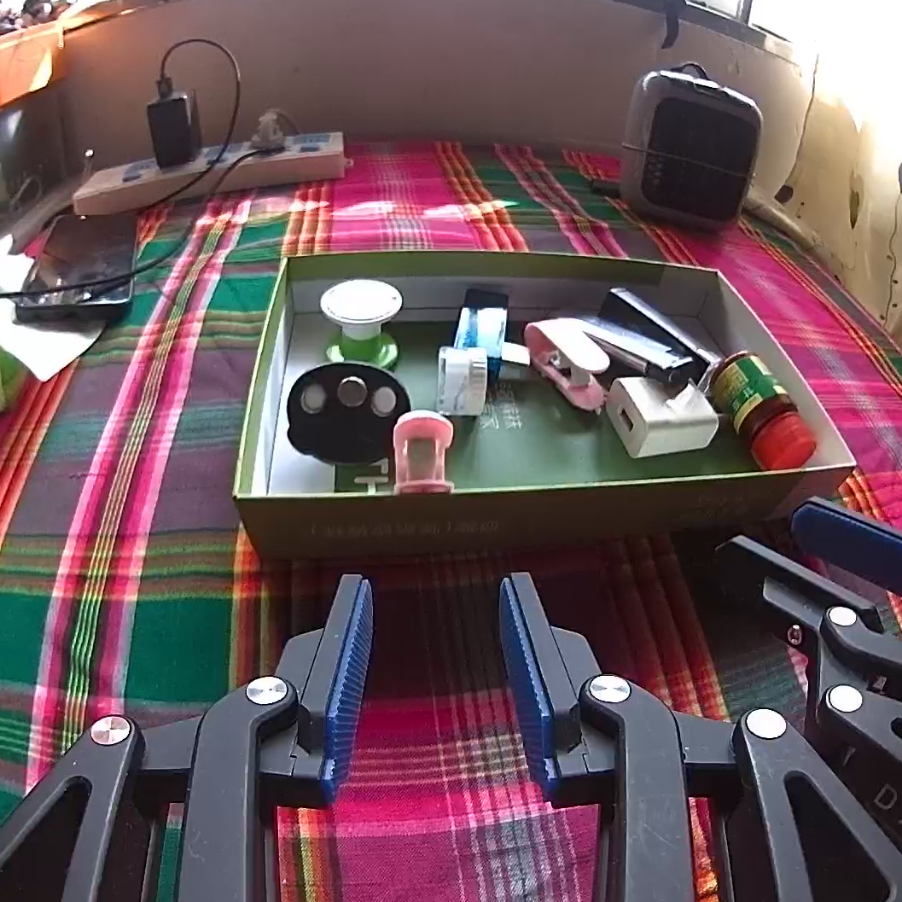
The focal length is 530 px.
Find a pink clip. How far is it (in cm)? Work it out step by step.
Pixel: (421, 433)
Opposite edges: (423, 410), (423, 492)
Span in the image = 492 - 410 = 82 px
Actual span ~ 2.4 cm
Distance from the camera = focal length * actual span / span in the image = 530 * 2.4 / 82 = 15.5 cm
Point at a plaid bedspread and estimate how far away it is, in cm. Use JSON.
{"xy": [41, 568], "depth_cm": 16.2}
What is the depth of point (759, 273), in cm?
35.5
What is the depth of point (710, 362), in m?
0.215
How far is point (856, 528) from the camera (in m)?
0.123
